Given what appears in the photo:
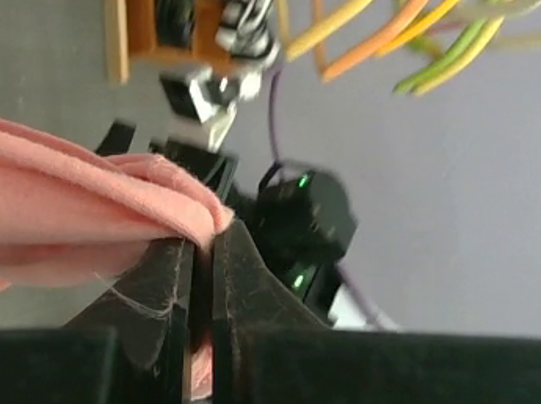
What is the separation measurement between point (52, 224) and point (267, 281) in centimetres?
4.9

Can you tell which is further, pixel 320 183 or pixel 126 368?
pixel 320 183

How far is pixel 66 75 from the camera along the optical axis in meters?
0.668

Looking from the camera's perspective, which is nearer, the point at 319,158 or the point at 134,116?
the point at 134,116

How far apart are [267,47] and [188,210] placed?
812 mm

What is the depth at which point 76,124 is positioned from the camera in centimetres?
68.1

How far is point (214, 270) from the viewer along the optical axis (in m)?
0.107

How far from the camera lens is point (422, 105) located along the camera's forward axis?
86.9 centimetres

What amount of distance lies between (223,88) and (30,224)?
34.3 cm

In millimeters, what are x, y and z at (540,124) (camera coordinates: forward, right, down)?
(804, 338, -99)

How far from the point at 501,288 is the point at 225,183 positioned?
56.5 cm

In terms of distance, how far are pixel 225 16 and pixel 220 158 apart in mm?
510

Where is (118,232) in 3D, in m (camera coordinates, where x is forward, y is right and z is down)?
(0.126, -0.032, 0.006)

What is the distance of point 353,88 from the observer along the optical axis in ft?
2.994

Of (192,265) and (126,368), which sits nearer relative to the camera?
(126,368)

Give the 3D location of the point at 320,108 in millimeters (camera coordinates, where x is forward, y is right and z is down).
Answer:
(941, 75, -143)

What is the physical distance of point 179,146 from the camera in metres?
0.452

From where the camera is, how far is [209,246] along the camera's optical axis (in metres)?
0.120

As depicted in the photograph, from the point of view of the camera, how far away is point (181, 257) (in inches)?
4.39

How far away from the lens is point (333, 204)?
18.78 inches

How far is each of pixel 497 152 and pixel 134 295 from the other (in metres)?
0.808

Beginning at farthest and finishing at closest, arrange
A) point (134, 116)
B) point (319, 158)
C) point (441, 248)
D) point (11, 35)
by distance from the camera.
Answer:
point (319, 158) > point (441, 248) > point (134, 116) > point (11, 35)

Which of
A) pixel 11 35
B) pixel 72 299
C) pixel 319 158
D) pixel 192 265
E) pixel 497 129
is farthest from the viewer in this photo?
pixel 319 158
